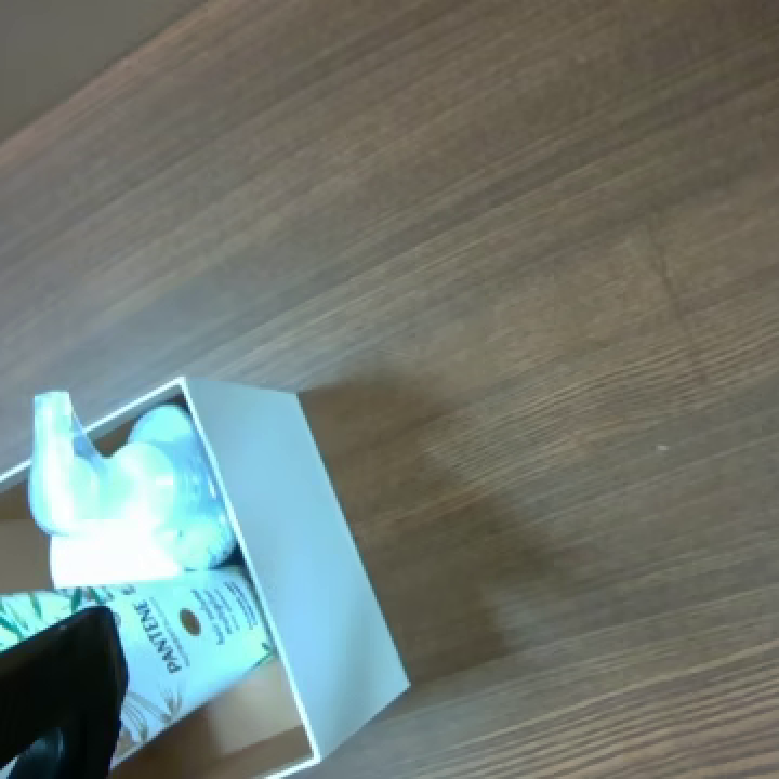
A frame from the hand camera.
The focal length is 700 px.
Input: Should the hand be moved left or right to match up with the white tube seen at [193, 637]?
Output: Left.
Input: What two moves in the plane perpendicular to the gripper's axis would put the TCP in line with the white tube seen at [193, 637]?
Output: 13.1 centimetres to the left, 16.5 centimetres down.
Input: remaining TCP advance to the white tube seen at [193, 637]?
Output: Around 17.0 centimetres.
